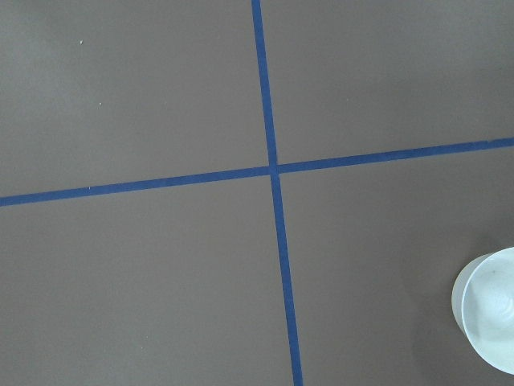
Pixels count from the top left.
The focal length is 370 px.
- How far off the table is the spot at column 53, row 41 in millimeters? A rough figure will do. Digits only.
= 0
